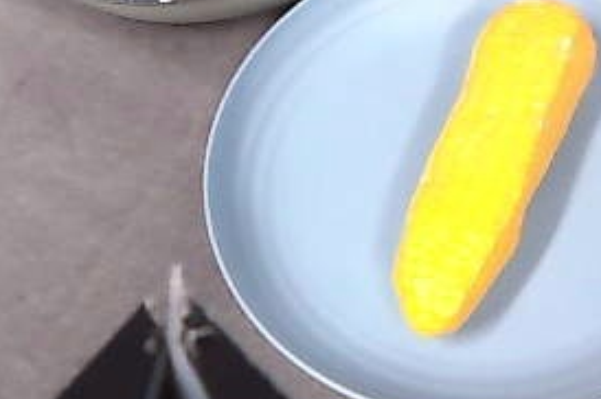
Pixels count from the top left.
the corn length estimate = 131mm
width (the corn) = 38mm
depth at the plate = 404mm
